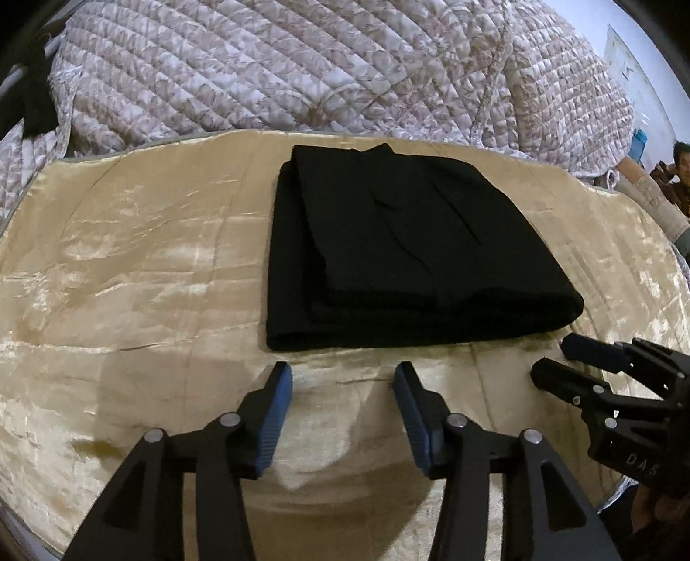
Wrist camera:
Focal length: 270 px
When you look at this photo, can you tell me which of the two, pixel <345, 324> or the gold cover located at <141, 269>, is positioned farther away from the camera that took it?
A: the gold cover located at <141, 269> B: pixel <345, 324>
A
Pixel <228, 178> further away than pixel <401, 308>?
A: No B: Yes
B
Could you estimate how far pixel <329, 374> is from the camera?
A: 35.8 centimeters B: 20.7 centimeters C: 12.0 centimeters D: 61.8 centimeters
C
